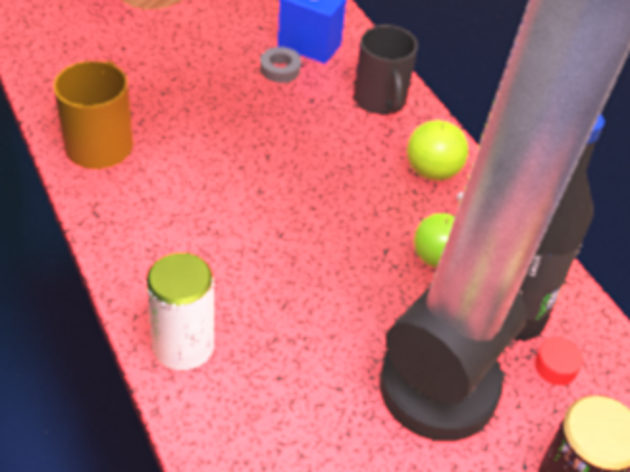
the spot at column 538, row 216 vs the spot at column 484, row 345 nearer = The spot at column 538, row 216
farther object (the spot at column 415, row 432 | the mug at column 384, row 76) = The mug at column 384, row 76
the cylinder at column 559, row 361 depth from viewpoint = 100.8 cm
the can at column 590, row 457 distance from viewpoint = 84.3 cm
